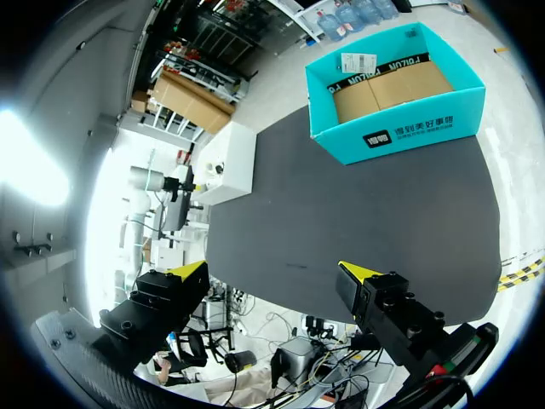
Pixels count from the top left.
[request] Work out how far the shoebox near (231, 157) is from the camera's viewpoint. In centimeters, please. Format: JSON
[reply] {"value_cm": 69.1}
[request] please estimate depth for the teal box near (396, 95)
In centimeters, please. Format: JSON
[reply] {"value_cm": 34.7}
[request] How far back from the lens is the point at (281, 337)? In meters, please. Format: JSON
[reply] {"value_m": 1.297}
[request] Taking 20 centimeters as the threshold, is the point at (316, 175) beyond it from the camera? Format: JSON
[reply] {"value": true}
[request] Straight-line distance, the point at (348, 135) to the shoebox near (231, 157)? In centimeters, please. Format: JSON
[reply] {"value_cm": 48.9}
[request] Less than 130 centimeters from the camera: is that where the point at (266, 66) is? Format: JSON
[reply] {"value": false}
